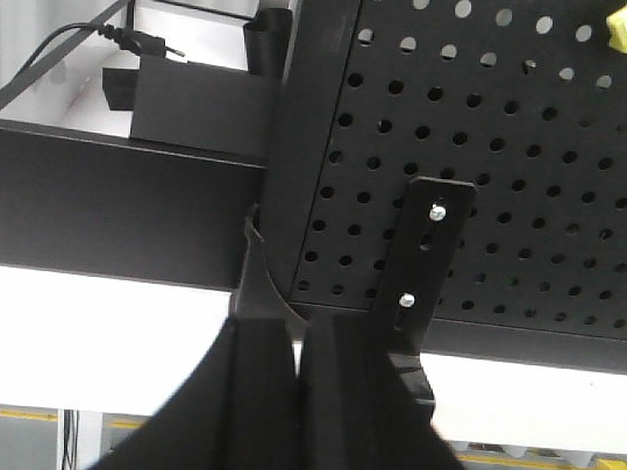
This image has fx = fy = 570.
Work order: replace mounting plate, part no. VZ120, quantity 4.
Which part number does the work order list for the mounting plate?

VZ120

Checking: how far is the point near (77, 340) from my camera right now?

Looks like 25.2 cm.

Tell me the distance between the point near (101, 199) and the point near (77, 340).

Approximately 6.5 cm.

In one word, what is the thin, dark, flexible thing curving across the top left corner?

Cable

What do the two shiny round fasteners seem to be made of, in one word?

Metal

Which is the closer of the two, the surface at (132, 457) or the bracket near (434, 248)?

The surface at (132, 457) is in front.

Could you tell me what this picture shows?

A black perforated panel with a small plate bolted to it stands among other dark parts against a bright white background, with dark gripper fingers at the bottom edge.

